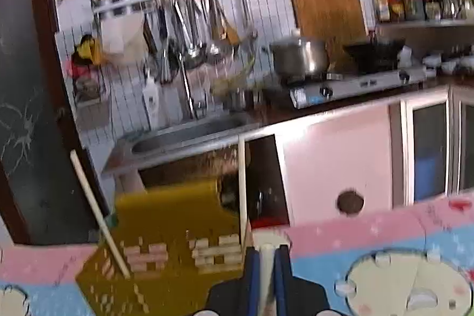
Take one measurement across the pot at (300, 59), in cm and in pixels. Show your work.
Physical size ≈ 22.8 cm
Edges: (273, 62), (326, 50)
Size in pixels = √((326 - 273)² + (62 - 50)²) = 54 px
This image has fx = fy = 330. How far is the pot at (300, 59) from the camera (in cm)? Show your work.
Depth = focal length · physical size / size in pixels = 330 · 22.8 / 54 = 139.3 cm
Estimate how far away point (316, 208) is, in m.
1.384
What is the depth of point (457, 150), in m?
1.427
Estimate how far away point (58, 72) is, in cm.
132.7
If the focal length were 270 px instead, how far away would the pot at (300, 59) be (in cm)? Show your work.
Depth = focal length · physical size / size in pixels = 270 · 22.8 / 54 = 114.0 cm
